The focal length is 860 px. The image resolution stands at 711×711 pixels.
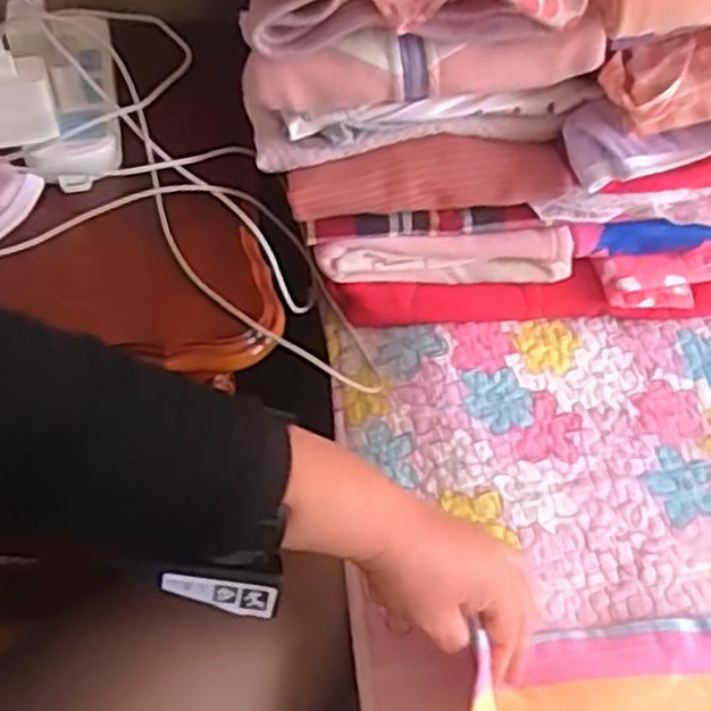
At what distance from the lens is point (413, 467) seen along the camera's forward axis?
0.61 meters

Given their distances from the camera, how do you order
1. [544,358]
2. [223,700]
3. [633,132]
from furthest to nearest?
[544,358] → [633,132] → [223,700]

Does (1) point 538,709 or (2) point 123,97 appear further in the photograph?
(2) point 123,97

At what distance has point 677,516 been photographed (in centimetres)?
60.0

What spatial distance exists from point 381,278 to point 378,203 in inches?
2.71

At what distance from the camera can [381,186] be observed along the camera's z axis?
604 mm

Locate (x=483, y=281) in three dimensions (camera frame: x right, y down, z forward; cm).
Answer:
(9.7, -5.7, 66.9)

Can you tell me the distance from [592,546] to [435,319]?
0.20 m

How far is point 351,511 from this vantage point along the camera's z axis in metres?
0.44

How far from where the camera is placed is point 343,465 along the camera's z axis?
45.4 centimetres

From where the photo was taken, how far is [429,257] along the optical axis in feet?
2.14

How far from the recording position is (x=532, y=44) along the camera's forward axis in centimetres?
54.7

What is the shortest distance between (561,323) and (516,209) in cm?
10.4

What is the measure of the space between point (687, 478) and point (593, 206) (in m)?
0.20

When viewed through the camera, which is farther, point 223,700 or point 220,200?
point 220,200

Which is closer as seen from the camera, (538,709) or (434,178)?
(538,709)

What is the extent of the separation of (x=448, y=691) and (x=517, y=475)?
0.15 metres

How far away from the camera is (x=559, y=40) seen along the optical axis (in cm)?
54.7

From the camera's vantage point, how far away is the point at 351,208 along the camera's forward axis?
612 millimetres

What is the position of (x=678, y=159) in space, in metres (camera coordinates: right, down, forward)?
(0.208, -0.127, 0.569)

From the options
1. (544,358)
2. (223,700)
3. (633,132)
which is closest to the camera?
(223,700)

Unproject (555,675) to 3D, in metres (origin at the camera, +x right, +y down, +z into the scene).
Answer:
(0.121, 0.195, 0.533)

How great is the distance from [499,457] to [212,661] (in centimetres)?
23.8
